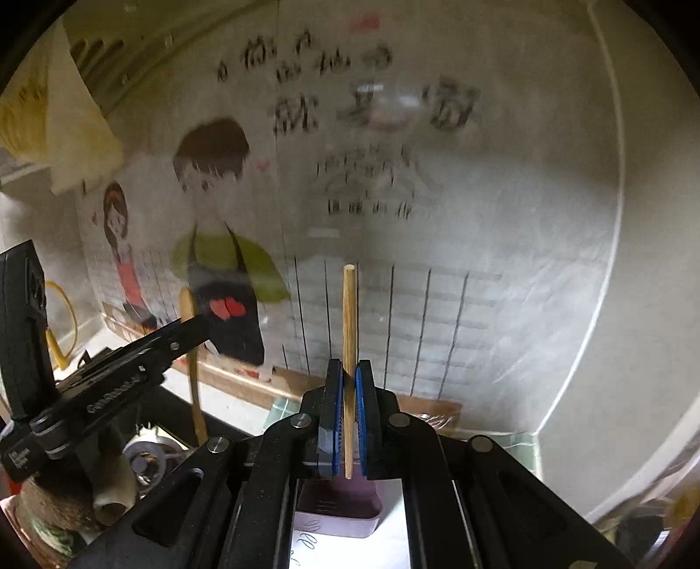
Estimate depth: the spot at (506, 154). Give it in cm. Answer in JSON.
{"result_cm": 19.9}
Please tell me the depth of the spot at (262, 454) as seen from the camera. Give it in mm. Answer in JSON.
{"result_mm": 63}
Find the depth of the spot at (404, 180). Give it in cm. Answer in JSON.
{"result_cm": 24.7}
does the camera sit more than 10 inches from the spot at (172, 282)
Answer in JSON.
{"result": true}
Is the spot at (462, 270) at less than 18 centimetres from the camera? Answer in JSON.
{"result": false}
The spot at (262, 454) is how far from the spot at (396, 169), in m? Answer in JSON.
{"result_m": 0.260}
